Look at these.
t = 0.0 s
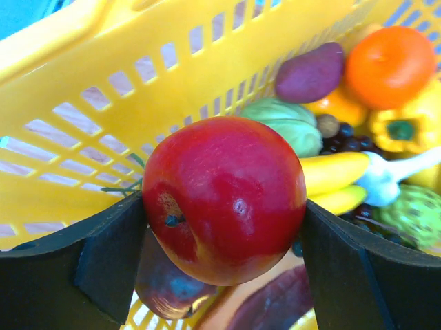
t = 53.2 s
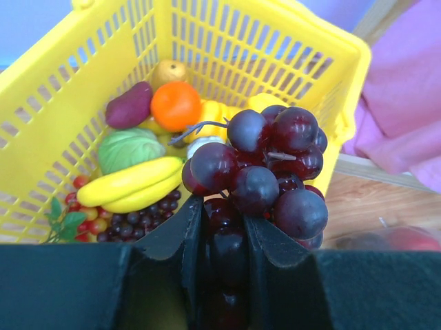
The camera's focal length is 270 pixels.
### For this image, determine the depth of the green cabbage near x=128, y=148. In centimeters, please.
~39.0 centimeters

